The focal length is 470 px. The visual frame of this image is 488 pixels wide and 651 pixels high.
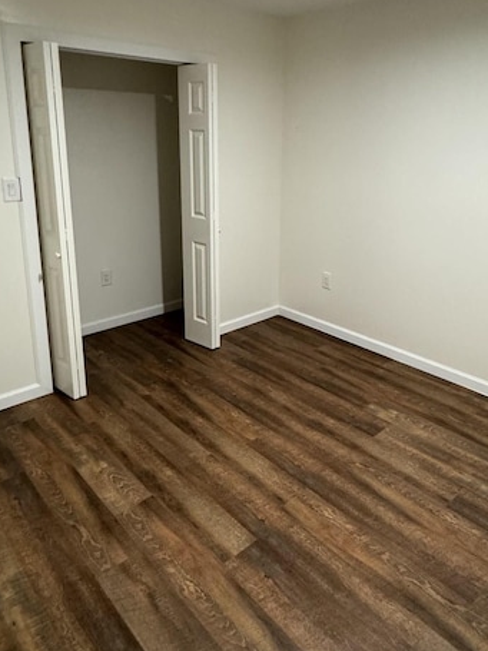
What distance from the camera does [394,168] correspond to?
300 centimetres

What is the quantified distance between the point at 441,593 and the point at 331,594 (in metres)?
0.39

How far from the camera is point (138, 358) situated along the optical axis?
354 centimetres

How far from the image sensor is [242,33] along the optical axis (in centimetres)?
316

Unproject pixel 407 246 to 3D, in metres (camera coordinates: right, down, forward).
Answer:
(1.12, -0.56, 3.09)

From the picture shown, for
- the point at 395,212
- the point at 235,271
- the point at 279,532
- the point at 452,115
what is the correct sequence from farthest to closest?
the point at 235,271 → the point at 395,212 → the point at 452,115 → the point at 279,532

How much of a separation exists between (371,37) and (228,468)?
2.79 meters

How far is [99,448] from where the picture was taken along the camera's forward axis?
2.62 metres

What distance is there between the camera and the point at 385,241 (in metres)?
3.21

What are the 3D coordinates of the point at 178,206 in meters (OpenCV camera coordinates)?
(-0.57, -1.08, 4.10)

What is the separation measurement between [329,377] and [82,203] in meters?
2.24

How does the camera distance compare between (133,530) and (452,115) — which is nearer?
(133,530)

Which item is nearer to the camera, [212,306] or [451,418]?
[451,418]

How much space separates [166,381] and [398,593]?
6.06ft

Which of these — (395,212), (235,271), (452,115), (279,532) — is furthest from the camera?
(235,271)

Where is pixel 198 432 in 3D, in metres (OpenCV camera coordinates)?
(-0.23, 0.54, 2.71)

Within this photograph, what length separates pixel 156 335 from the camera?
392 centimetres

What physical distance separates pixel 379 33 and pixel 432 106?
0.65 meters

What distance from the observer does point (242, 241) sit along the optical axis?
3799mm

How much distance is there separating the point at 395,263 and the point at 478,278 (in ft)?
1.92

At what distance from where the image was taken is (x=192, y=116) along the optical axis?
3.07m

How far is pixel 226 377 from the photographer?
3259 mm
